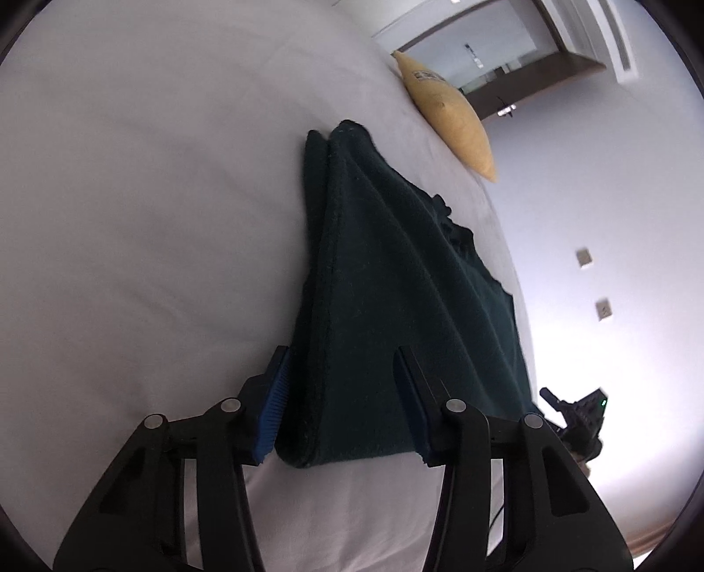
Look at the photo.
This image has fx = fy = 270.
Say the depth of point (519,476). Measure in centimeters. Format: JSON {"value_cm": 4.7}
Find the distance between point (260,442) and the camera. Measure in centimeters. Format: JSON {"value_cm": 6.4}
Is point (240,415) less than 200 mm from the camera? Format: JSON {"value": true}
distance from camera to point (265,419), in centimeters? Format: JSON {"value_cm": 7.2}
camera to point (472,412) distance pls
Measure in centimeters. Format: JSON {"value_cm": 7.0}
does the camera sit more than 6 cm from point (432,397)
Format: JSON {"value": true}
